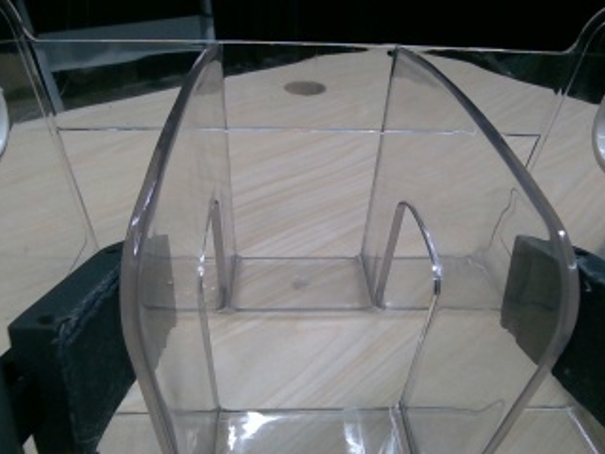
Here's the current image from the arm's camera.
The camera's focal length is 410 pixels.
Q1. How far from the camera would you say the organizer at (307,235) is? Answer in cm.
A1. 27 cm

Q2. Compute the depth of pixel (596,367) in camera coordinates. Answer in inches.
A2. 3 in

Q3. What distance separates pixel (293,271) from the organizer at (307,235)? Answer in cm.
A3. 3 cm

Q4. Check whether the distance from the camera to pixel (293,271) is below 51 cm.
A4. yes

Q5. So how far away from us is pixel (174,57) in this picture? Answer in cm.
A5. 18 cm

